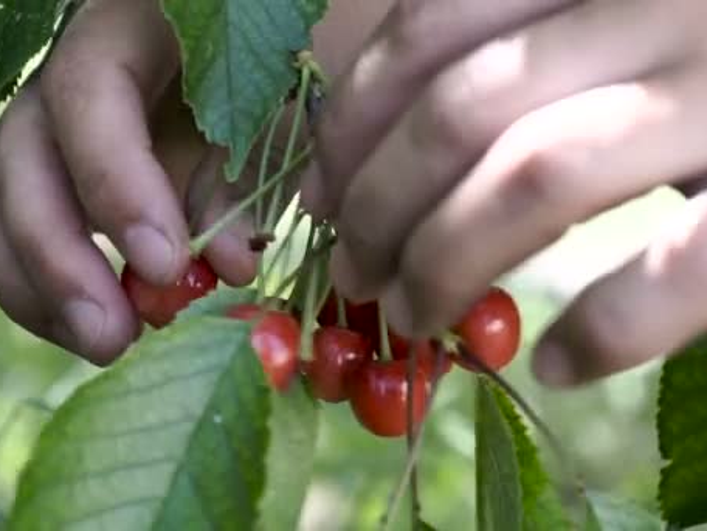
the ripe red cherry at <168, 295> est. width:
2 cm
